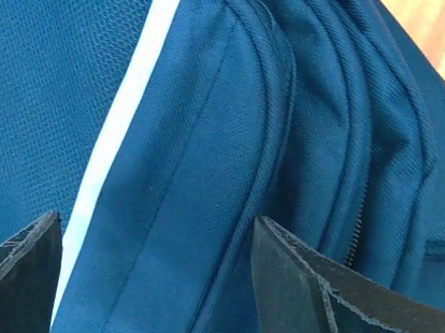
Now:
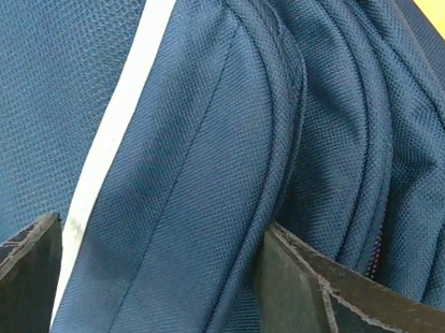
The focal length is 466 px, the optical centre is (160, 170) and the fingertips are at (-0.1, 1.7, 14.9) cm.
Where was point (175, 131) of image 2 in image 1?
[179, 117]
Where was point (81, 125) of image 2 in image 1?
[90, 113]
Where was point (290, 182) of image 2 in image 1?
[281, 163]
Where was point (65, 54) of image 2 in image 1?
[76, 47]
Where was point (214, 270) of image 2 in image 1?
[209, 251]
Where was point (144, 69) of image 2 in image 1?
[151, 60]
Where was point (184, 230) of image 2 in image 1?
[183, 213]
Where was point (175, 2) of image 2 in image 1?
[180, 0]
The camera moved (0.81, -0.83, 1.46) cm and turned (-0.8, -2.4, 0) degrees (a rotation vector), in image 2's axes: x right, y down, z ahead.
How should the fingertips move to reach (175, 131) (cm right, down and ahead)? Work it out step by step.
Same point in image 1: (179, 117)
Lens distortion: small
Corrected for the turn = (179, 117) rotated by (0.8, 2.4, 0) degrees = (199, 110)
Disparity in x = 199 - 175 = 24 px
Pixels from centre = 199 - 160 = 39 px
Depth = (focal length * move right - pixels from centre * move ahead) / disparity = (466 * 0.81 - 39 * 1.46) / 24 = (377.46 - 56.94) / 24 = 320.52 / 24 = 13.4 cm
Right of the camera = (x - centre x) * depth / focal length = (175 - 160) * 13.4 / 466 = 0.4 cm
Down from the camera = (y - centre y) * depth / focal length = (131 - 170) * 13.4 / 466 = -1.1 cm
From the fingertips = (right, down, depth) - fingertips = (0.4, -1.1, 13.4) - (-0.1, 1.7, 14.9) = (0.5, -2.8, -1.5) cm
Would closing now pinch that exact spot? no
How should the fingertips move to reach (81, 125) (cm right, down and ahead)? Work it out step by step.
Same point in image 1: (90, 113)
Lens distortion: small
Corrected for the turn = (90, 113) rotated by (0.8, 2.4, 0) degrees = (110, 107)
Disparity in x = 110 - 81 = 29 px
Pixels from centre = 110 - 160 = -50 px
Depth = (focal length * move right - pixels from centre * move ahead) / disparity = (466 * 0.81 - (-50) * 1.46) / 29 = (377.46 - (-73)) / 29 = 450.46 / 29 = 15.5 cm
Right of the camera = (x - centre x) * depth / focal length = (81 - 160) * 15.5 / 466 = -2.6 cm
Down from the camera = (y - centre y) * depth / focal length = (125 - 170) * 15.5 / 466 = -1.5 cm
From the fingertips = (right, down, depth) - fingertips = (-2.6, -1.5, 15.5) - (-0.1, 1.7, 14.9) = (-2.5, -3.2, 0.6) cm
Would closing now pinch that exact spot? no
